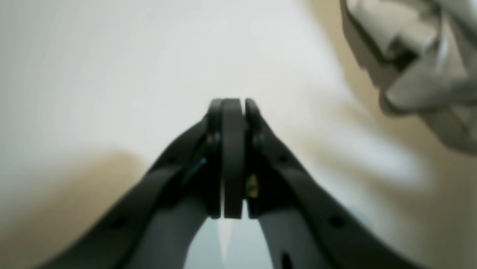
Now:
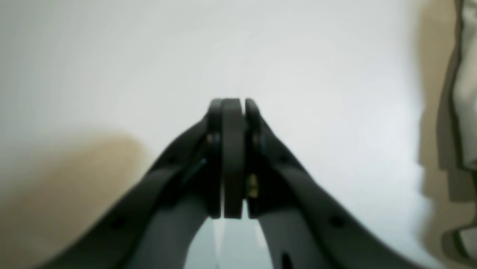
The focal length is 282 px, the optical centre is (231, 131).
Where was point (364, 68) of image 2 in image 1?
[271, 64]
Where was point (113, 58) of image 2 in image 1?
[19, 84]
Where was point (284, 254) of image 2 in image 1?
on the gripper
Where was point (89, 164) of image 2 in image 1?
[4, 192]
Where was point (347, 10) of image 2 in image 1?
[249, 9]
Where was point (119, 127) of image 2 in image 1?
[32, 152]
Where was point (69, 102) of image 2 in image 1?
out of view
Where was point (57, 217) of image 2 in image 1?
out of view
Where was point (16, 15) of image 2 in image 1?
out of view
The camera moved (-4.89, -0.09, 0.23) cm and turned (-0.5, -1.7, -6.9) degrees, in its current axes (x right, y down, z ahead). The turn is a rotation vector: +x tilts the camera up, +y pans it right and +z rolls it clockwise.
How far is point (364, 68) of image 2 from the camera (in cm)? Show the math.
Same point in image 1: (271, 64)
Lens distortion: small
Corrected for the turn = (271, 64) rotated by (0.5, 1.7, 6.9) degrees = (288, 67)
Disparity in x = 288 - 364 = -76 px
Pixels from centre = 288 - 231 = 57 px
Depth = (focal length * move right - pixels from centre * move ahead) / disparity = (282 * (-4.89) - 57 * 0.23) / (-76) = (-1378.98 - 13.11) / (-76) = -1392.09 / (-76) = 18.3 cm
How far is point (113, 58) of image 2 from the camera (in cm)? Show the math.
Same point in image 1: (19, 84)
Lens distortion: small
Corrected for the turn = (19, 84) rotated by (0.5, 1.7, 6.9) degrees = (39, 58)
Disparity in x = 39 - 113 = -74 px
Pixels from centre = 39 - 231 = -192 px
Depth = (focal length * move right - pixels from centre * move ahead) / disparity = (282 * (-4.89) - (-192) * 0.23) / (-74) = (-1378.98 - (-44.16)) / (-74) = -1334.82 / (-74) = 18.0 cm
